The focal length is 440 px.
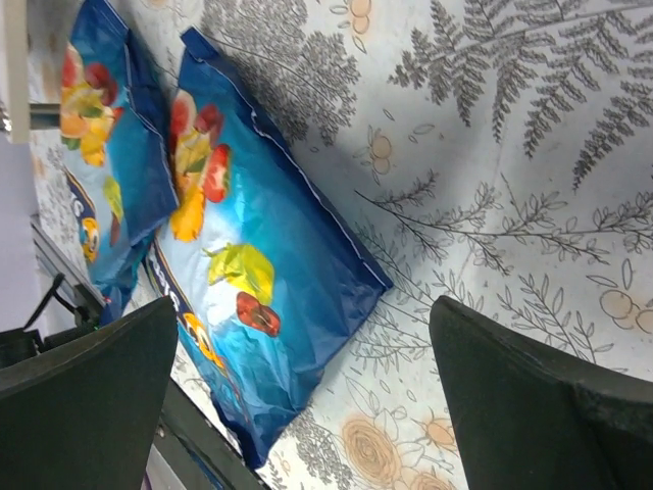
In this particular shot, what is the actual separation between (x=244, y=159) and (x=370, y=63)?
0.229 ft

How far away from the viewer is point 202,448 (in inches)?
15.65

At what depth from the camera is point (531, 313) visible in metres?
0.166

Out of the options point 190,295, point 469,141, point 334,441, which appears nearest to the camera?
point 469,141

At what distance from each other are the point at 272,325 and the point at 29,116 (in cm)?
33.7

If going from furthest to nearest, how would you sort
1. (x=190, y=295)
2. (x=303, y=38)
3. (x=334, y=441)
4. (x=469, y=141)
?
(x=334, y=441)
(x=190, y=295)
(x=303, y=38)
(x=469, y=141)

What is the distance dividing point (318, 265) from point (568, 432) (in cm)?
11.6

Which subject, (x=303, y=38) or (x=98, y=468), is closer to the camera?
(x=98, y=468)

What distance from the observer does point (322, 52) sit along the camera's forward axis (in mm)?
205

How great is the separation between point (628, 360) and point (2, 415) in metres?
0.170

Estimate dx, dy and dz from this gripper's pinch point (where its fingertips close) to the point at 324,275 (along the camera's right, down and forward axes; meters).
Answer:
(0.007, -0.008, 0.027)

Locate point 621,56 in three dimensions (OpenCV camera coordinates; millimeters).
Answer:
(85, -55, 131)

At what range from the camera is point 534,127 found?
0.151 metres

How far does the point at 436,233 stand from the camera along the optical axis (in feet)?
0.608

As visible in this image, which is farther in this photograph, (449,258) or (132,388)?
(449,258)

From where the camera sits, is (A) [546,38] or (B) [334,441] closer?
(A) [546,38]

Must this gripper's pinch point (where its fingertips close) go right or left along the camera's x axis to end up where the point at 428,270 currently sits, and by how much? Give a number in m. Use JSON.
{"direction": "right", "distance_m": 0.052}

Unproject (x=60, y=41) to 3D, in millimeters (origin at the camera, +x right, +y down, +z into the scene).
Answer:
(-263, -202, 422)

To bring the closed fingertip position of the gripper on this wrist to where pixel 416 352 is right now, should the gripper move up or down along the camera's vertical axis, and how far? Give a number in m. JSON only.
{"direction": "down", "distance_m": 0.030}

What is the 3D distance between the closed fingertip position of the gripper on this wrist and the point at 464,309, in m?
0.052

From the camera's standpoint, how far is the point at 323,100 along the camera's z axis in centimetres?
21.1

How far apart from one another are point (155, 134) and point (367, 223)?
15.2cm

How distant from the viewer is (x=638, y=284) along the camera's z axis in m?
0.141

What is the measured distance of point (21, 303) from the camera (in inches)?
28.31

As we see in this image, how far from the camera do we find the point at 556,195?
0.151 m

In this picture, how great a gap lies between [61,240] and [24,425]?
1.956 ft

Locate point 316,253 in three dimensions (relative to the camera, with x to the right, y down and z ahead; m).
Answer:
(-0.004, 0.003, 0.177)
